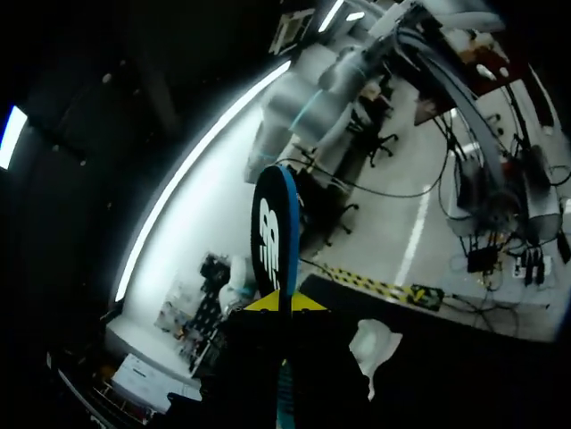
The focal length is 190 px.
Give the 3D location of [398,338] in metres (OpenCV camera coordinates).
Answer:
(0.269, 0.284, 0.325)

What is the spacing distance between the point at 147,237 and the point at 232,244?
1622 mm

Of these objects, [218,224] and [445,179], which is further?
[218,224]

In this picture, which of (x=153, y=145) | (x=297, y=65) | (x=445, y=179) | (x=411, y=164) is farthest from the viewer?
(x=297, y=65)

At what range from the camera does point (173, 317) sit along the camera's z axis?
264.7 cm

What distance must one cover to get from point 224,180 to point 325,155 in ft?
6.65

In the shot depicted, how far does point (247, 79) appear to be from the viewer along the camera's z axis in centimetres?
300.9

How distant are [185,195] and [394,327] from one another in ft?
10.96

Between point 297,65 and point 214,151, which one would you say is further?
point 297,65

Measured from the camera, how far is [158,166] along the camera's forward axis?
2532mm

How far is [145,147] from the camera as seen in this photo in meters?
2.32

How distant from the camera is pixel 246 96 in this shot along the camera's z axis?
284.7cm

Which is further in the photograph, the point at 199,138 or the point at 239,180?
the point at 239,180

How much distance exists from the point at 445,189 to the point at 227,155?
326.4 cm

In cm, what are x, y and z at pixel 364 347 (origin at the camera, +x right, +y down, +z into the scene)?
(18.5, 30.1, 34.2)

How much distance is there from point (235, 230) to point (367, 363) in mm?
2961

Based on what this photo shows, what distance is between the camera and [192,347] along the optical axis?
255.5 cm

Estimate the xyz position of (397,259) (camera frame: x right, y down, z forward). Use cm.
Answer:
(93.5, 33.8, 136.2)

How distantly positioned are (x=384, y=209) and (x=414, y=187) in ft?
1.41

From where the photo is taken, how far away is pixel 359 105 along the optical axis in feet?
7.38

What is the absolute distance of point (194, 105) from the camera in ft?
8.89

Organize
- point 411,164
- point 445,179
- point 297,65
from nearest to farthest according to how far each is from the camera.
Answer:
point 445,179
point 411,164
point 297,65

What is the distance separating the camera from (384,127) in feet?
9.73
